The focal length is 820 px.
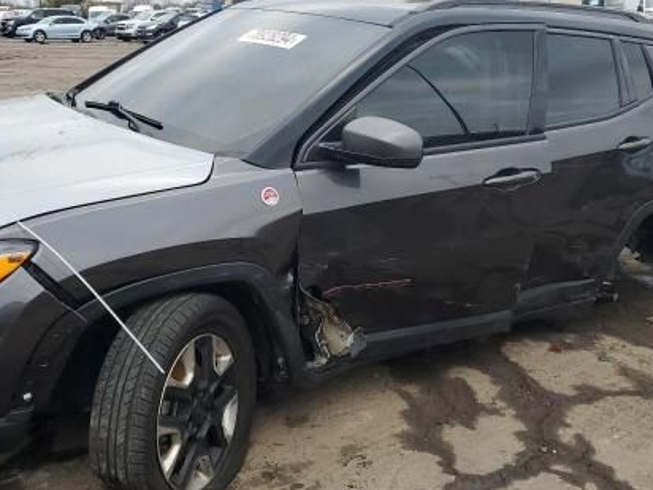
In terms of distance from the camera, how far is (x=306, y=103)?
3.00m

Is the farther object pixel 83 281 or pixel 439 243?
pixel 439 243

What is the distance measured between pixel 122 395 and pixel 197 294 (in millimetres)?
408

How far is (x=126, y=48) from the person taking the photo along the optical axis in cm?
3541

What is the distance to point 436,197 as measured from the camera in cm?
325

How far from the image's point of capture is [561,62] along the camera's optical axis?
3.86m

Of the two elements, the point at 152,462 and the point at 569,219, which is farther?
the point at 569,219

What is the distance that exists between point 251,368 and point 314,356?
325 mm

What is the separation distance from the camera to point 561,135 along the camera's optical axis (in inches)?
148

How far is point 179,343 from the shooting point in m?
2.49

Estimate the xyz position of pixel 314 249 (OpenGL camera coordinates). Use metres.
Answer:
(-0.04, -0.02, -2.92)

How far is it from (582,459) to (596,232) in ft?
3.89

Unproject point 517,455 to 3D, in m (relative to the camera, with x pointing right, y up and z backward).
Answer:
(0.74, -0.82, -3.26)

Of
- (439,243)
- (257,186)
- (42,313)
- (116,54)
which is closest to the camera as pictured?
(42,313)

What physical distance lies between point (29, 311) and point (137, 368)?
0.36 m

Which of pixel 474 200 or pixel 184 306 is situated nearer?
pixel 184 306

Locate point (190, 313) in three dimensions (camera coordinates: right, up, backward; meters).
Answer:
(-0.42, -0.21, -2.54)

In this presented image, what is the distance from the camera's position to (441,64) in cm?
336

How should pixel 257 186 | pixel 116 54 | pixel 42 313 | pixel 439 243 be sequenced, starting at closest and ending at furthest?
pixel 42 313 → pixel 257 186 → pixel 439 243 → pixel 116 54

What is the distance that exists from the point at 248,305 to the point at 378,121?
78cm

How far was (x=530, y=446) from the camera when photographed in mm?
3332

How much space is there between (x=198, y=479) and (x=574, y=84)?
2.49 meters

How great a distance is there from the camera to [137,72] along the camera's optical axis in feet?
12.2
